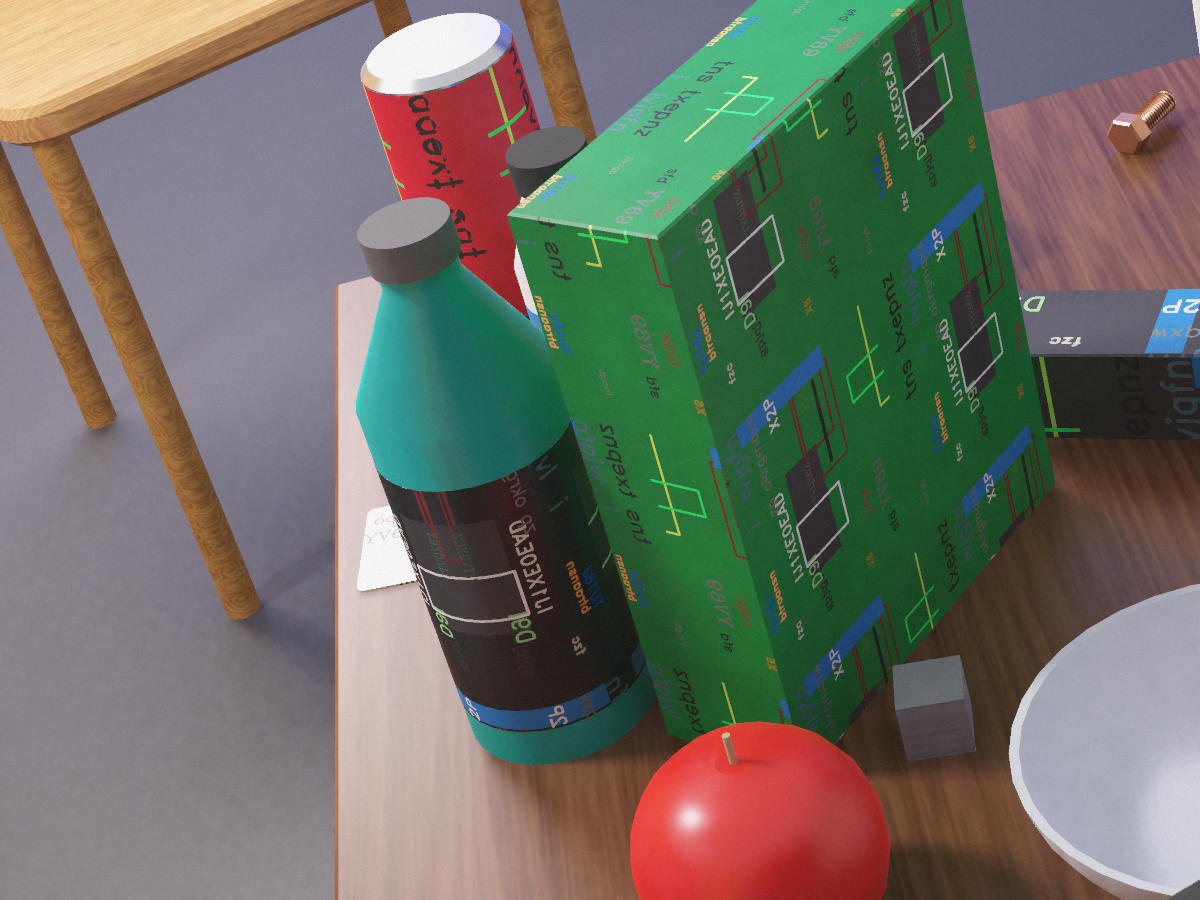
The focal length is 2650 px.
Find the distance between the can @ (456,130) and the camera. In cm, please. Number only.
109.3

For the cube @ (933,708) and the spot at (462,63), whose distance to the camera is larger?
spot at (462,63)

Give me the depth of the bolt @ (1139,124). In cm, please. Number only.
112.7

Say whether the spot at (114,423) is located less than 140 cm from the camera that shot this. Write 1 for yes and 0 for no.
0

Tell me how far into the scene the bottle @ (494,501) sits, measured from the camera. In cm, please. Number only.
84.0

